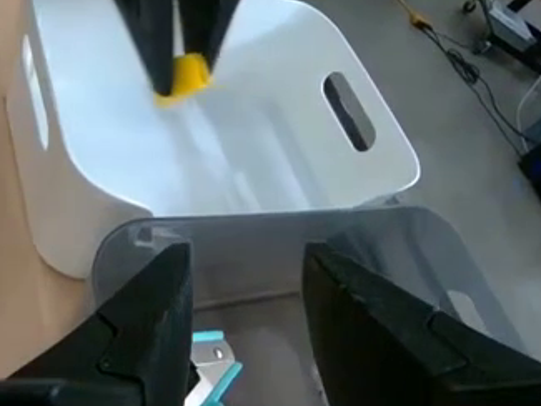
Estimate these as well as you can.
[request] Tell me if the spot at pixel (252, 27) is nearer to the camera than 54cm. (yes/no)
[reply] yes
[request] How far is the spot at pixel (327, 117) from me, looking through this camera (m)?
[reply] Looks like 0.340m.
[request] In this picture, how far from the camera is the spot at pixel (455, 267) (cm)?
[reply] Approximately 28.4cm.
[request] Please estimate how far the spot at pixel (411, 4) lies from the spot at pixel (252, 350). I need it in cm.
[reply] approx 319.5cm
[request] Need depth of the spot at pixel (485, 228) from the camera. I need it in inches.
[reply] 86.4in.
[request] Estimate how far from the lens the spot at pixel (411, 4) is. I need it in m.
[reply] Roughly 3.119m.
